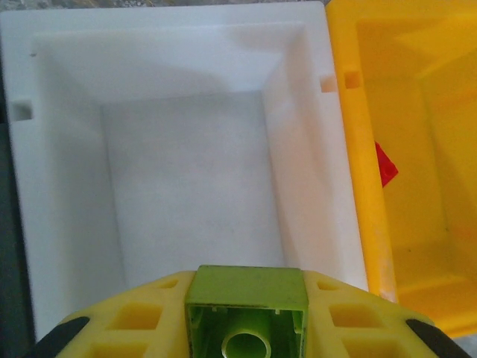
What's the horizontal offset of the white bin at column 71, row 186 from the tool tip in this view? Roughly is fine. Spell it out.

Left: seven centimetres.

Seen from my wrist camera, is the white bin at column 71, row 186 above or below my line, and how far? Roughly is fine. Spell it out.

Up: two centimetres.

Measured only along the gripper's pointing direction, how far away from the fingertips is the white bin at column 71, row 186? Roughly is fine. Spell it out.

Three centimetres.

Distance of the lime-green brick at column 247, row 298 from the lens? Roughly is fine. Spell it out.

Seven centimetres.

